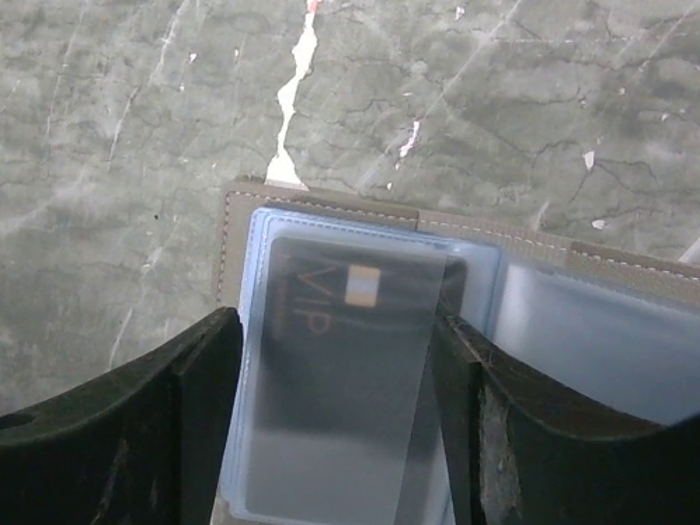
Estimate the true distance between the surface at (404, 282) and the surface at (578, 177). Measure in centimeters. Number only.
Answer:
5.5
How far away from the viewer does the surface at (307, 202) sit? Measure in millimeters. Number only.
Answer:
163
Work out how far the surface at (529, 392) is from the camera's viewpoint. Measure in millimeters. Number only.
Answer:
88
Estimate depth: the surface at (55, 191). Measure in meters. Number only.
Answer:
0.177
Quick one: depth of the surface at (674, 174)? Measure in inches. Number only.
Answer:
5.6
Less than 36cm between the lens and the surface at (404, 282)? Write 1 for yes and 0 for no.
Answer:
1
